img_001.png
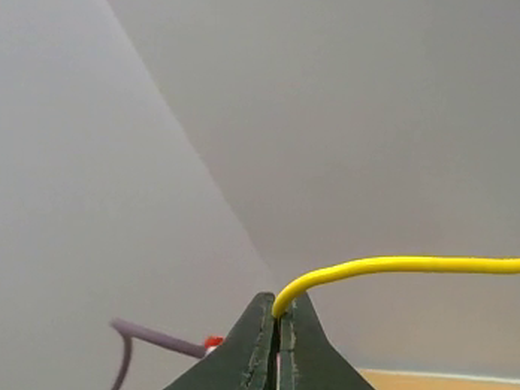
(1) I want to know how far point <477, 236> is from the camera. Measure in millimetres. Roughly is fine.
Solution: 707 mm.
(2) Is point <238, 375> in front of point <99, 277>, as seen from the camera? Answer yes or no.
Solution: Yes.
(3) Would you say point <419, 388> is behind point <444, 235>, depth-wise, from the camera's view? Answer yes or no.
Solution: Yes.
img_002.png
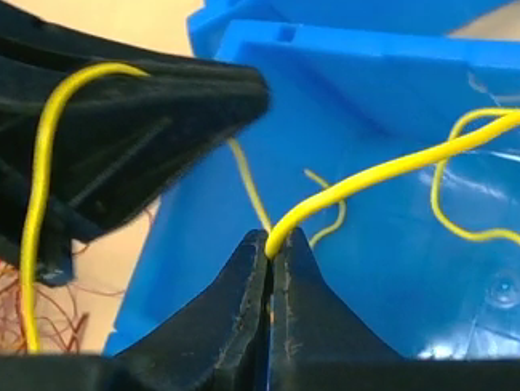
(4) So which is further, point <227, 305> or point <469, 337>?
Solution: Point <469, 337>.
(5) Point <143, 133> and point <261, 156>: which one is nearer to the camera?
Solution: Point <143, 133>.
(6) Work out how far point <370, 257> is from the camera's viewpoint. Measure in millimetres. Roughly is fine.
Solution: 336 mm.
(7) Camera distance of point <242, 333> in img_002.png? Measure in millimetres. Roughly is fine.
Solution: 87 mm.
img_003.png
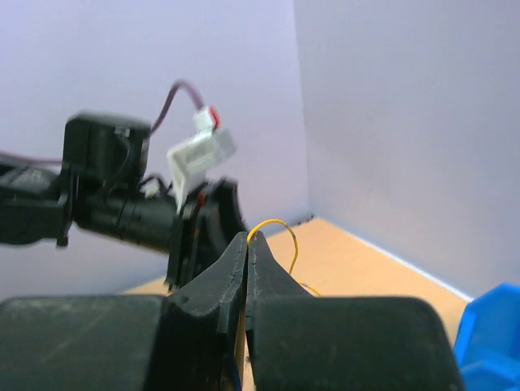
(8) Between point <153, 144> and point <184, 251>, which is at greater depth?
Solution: Point <153, 144>.
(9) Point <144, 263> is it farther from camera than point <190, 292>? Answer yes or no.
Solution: Yes.
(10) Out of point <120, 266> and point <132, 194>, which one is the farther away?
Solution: Point <120, 266>.
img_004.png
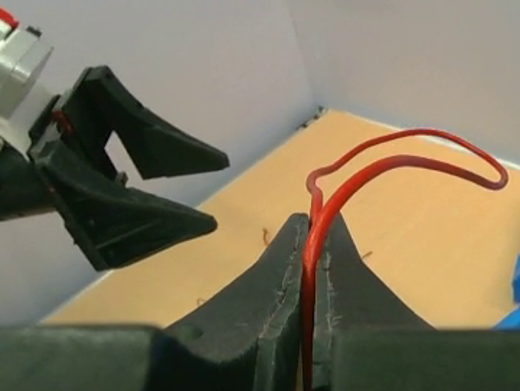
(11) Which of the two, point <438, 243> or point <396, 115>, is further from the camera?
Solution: Point <396, 115>.
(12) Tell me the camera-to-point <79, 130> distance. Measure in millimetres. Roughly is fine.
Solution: 406 mm.
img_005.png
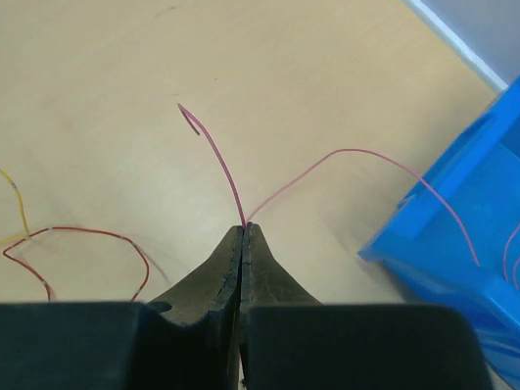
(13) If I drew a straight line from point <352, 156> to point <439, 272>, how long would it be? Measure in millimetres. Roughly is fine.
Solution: 128 mm.
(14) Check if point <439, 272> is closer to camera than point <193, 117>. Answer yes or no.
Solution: Yes.
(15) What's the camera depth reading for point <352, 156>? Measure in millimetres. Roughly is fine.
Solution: 277 mm.
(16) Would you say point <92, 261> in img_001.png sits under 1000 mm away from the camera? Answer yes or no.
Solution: Yes.
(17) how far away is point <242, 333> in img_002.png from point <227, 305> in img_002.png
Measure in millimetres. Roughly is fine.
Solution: 11 mm.
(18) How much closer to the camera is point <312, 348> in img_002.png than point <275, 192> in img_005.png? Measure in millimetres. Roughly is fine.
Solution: 190 mm.
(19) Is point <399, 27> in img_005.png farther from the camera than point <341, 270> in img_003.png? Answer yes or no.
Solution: No.
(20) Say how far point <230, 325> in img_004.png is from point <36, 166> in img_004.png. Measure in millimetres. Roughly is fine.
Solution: 305 mm.
